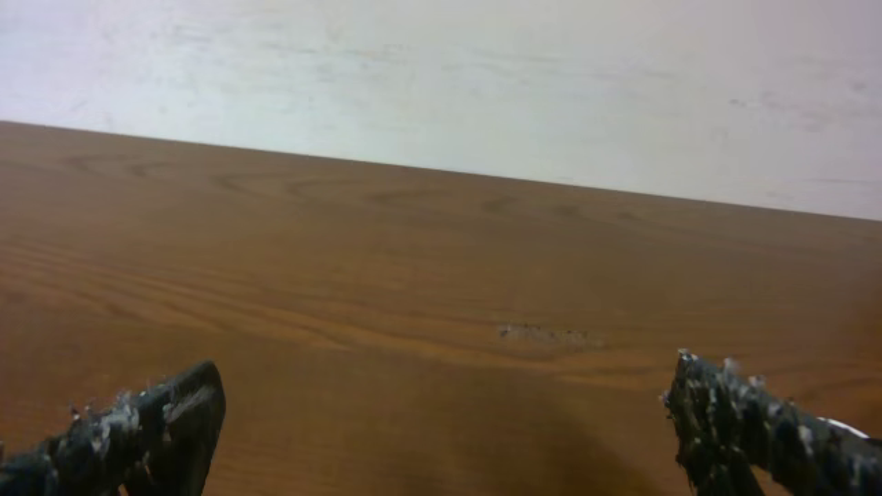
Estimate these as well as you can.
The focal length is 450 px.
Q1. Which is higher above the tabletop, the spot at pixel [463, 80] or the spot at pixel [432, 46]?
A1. The spot at pixel [432, 46].

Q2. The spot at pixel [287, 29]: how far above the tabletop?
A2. 15.8 cm.

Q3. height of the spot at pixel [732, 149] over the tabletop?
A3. 6.7 cm.

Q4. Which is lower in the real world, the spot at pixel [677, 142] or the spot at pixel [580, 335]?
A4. The spot at pixel [580, 335].

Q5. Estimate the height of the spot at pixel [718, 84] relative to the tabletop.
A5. 14.2 cm.

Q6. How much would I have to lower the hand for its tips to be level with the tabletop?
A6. 16.3 cm.

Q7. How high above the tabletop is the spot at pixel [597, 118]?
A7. 8.8 cm.

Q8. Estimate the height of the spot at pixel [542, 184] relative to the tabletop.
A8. 0.0 cm.

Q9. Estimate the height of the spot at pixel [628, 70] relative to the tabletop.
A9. 14.7 cm.

